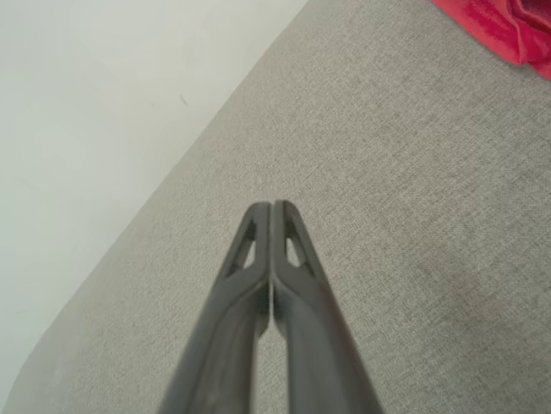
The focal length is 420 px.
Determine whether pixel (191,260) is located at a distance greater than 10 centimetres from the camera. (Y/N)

Y

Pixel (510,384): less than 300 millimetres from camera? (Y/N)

Y

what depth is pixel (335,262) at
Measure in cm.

20.6 centimetres

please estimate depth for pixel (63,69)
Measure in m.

0.595 metres

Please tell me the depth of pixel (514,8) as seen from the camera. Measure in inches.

6.5 inches

